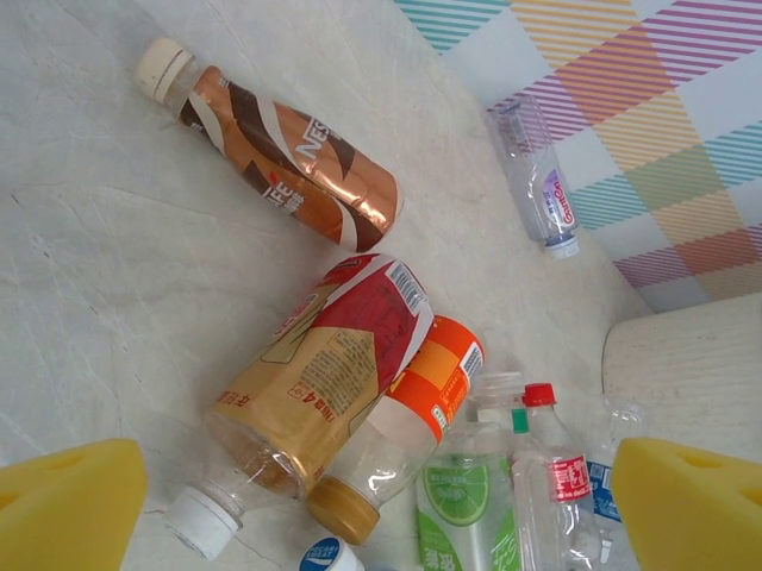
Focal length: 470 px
Operator: Gripper shoves the brown bottle located at (286, 155) sideways, camera view: which way does it go, left or right?
Robot: left
Operator: If a scanner moves across this frame left to right, which of the amber bottle located at (328, 369) or the green-labelled bottle located at (458, 512) gets scanned earlier?
Robot: the amber bottle
